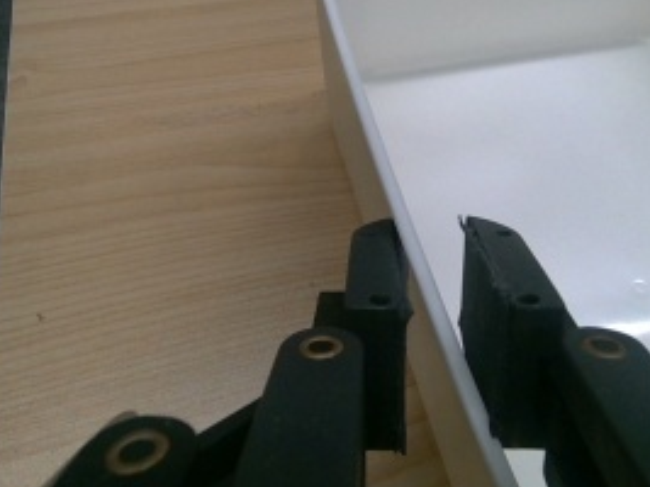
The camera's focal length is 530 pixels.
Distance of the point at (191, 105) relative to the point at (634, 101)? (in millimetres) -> 199 millimetres
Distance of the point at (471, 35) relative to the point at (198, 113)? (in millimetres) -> 123 millimetres
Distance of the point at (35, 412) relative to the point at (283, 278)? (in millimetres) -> 86 millimetres
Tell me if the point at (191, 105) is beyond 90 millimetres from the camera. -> Yes
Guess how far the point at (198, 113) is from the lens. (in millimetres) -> 232 millimetres
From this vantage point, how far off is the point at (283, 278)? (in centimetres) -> 19.2 centimetres
